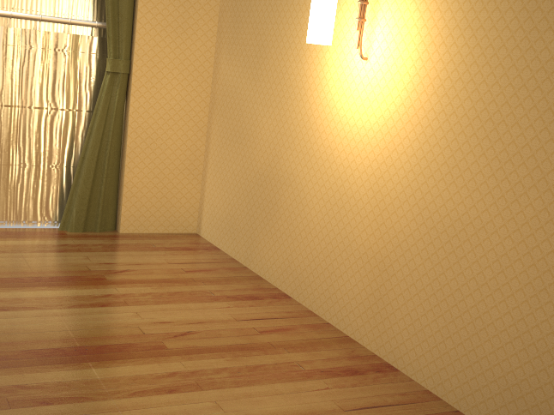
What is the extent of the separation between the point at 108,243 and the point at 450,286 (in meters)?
2.40

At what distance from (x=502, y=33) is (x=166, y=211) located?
112 inches

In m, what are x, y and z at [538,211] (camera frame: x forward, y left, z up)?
(2.66, -0.89, -0.01)

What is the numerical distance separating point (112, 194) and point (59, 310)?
161 cm

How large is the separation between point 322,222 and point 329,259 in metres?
0.19

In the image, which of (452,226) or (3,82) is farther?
(3,82)

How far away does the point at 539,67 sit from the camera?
2.67 meters

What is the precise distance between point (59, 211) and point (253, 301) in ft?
5.59

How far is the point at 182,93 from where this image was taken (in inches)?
196

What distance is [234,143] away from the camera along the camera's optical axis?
4.75m

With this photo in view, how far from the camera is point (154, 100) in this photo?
4.90 m

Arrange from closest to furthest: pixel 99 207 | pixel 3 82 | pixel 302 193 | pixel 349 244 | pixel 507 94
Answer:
pixel 507 94
pixel 349 244
pixel 302 193
pixel 3 82
pixel 99 207

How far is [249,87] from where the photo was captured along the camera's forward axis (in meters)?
4.57

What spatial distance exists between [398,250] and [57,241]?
2268 mm

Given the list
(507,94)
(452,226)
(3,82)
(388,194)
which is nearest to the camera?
(507,94)

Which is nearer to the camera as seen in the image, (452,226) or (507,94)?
(507,94)

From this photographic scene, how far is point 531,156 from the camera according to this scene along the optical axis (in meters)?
2.70

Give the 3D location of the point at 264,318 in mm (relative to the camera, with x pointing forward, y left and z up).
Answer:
(3718, 62, -543)

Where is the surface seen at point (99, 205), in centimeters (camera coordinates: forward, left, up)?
(490, 116, 1)

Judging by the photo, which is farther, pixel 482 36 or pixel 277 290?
pixel 277 290

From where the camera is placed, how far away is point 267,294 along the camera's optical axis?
13.4ft

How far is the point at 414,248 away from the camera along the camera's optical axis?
3224mm

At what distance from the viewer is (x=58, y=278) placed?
3.91 m
